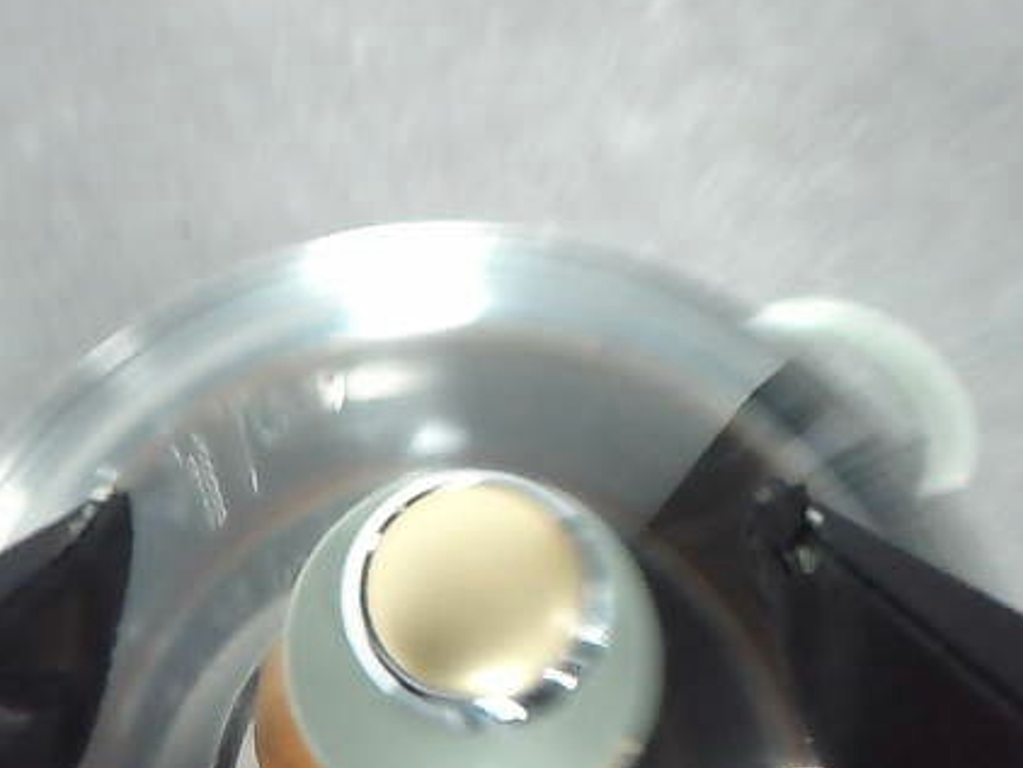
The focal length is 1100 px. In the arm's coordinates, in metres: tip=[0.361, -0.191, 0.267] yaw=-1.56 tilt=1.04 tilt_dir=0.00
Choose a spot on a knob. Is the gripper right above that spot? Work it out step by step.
Knob: at (478, 602)
Where the gripper would land: (443, 712)
Gap right in the image ≈ 0.006 m
Gap up in the image ≈ 0.016 m
Image right, in the arm's axes = (cos(yaw), sin(yaw)) = (cos(-1.56), sin(-1.56)) = (0.011, -1.000)
Image up, in the arm's axes = (-sin(yaw), cos(yaw)) = (1.000, 0.011)
Move = gap right * image right + gap up * image up = 0.006 * (0.011, -1.000) + 0.016 * (1.000, 0.011) = (0.016, -0.006) m
New position = tip + move = (0.361, -0.191) + (0.016, -0.006) = (0.377, -0.197) m
Length of the move = sqrt(0.016^2 + (-0.006)^2) = 0.017 m
Lined up (within 0.02 m)? 0.017 < 0.02, so yes
